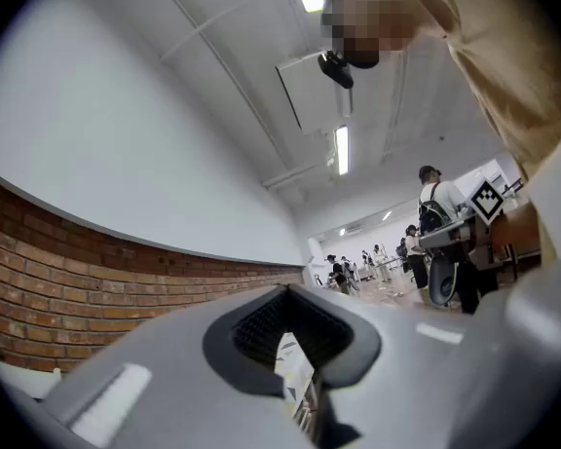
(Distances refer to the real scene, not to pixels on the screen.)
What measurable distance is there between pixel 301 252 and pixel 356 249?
282.0 centimetres

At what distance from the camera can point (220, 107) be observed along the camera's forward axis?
1356mm

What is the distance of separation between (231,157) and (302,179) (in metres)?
1.894

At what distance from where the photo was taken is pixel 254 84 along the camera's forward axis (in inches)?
49.84

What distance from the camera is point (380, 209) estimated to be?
302.7 centimetres

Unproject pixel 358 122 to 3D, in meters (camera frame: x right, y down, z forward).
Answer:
(1.318, -1.691, 1.936)

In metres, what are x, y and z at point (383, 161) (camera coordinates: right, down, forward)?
(2.622, -1.577, 3.065)

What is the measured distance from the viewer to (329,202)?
3550mm

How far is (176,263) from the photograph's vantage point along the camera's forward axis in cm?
80.5

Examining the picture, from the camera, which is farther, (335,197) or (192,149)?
(335,197)

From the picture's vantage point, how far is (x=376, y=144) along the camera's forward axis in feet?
8.045

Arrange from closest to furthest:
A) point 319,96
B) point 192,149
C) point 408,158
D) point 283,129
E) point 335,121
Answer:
point 192,149
point 319,96
point 335,121
point 283,129
point 408,158

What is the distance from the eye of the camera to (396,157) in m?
2.959

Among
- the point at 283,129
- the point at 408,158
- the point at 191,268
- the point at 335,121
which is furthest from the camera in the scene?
the point at 408,158

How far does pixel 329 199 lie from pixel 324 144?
1.530 metres

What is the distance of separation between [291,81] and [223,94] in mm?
804

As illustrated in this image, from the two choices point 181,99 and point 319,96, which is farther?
point 319,96

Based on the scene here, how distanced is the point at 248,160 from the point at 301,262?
236.2 cm

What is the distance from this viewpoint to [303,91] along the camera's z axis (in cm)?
108.0

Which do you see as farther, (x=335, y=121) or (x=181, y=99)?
(x=335, y=121)

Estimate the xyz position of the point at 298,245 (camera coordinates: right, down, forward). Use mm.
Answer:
(430, 515, 3472)

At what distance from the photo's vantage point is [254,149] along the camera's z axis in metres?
2.062

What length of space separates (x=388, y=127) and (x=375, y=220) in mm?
3381
